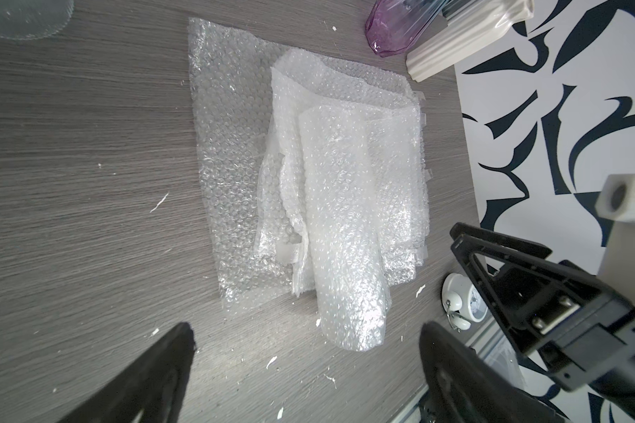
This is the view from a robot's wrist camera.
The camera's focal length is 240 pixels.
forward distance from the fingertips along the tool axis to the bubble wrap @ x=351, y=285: 14.1 cm
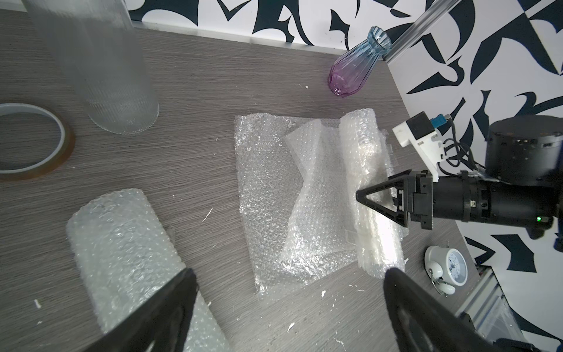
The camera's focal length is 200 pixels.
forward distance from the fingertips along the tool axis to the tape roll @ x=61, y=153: 16.6 cm
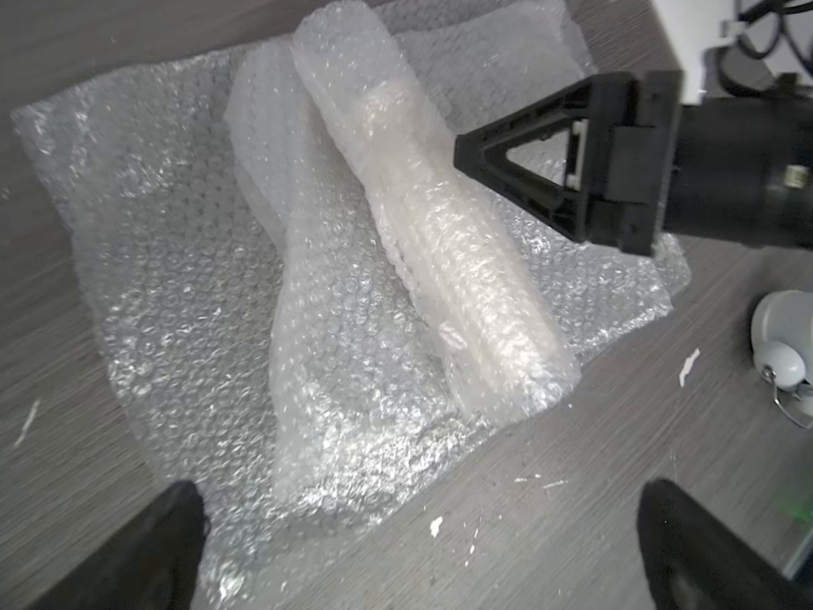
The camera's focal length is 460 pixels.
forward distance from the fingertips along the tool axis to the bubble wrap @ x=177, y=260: 18.4 cm
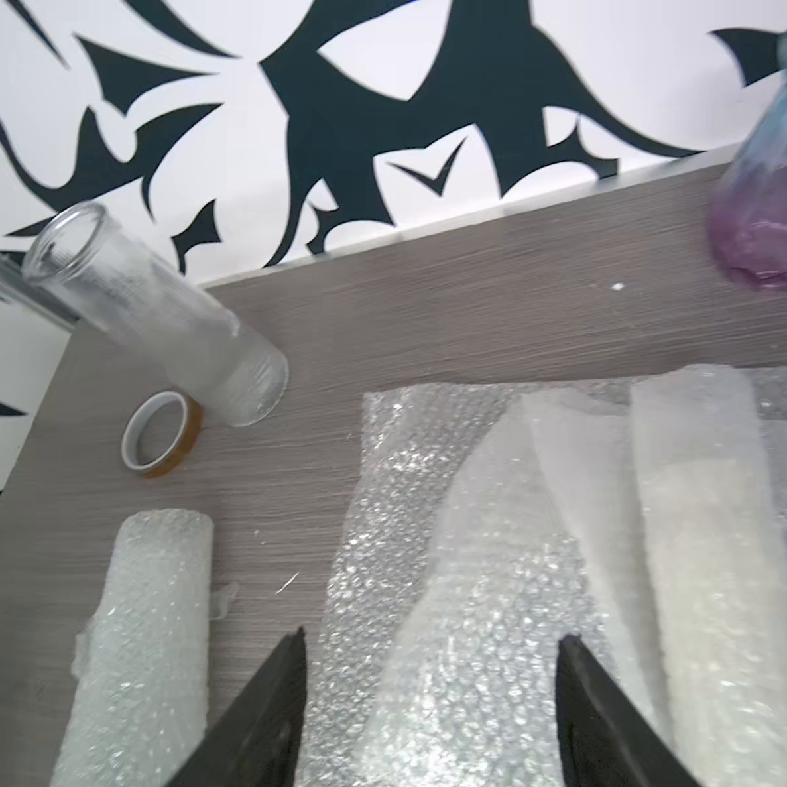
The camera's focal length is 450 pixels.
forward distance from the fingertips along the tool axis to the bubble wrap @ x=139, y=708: 10.9 cm
